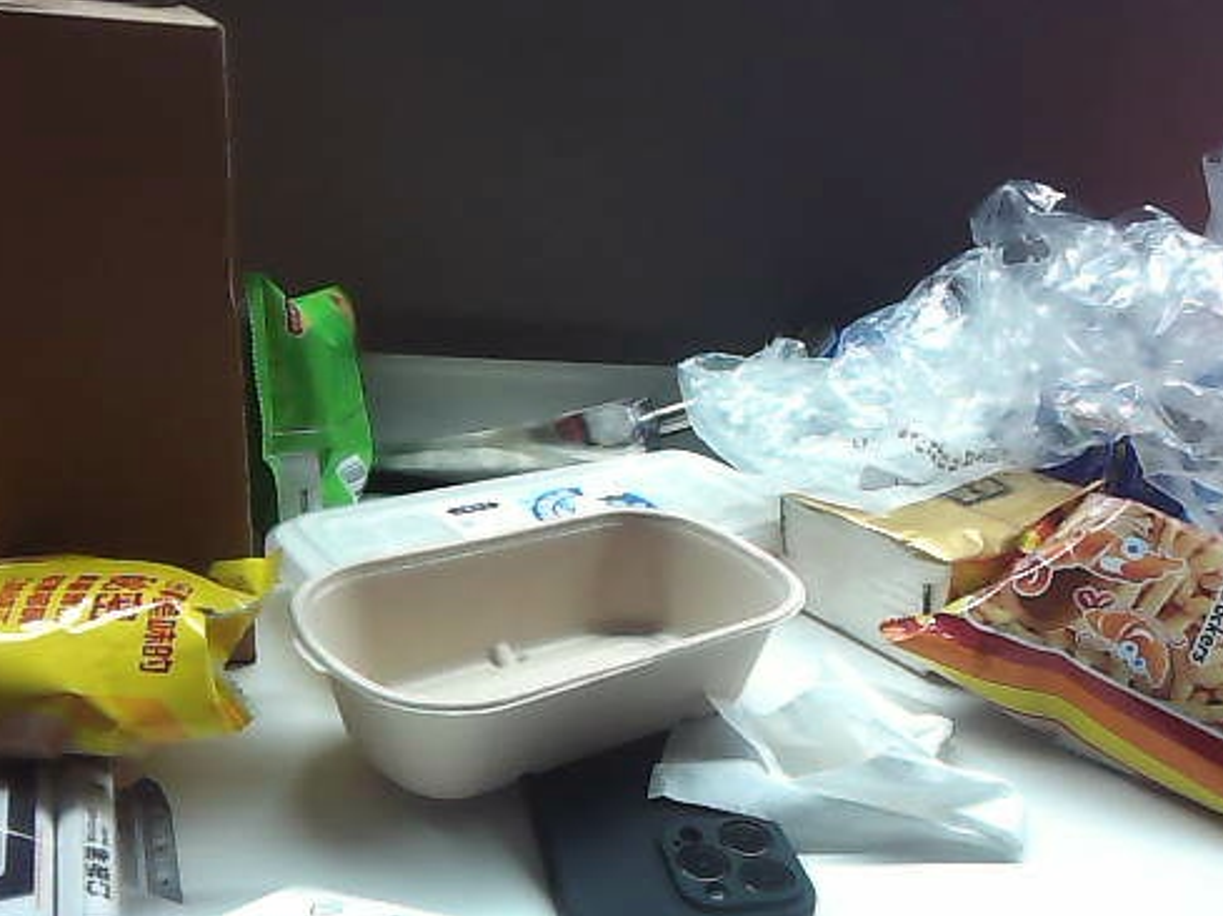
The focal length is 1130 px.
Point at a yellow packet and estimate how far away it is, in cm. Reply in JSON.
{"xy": [11, 654], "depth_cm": 33.0}
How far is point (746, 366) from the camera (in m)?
0.543
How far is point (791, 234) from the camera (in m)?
0.712
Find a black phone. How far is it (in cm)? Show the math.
Pixel: (664, 872)
Edge pixels: (546, 889), (778, 829)
Apparent size = √((778 - 546)² + (889 - 829)²) = 240 px
True size ≈ 7.9 cm
Distance from the camera = focal length · true size / apparent size = 1130 · 7.9 / 240 = 37.2 cm
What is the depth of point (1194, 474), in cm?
47.5
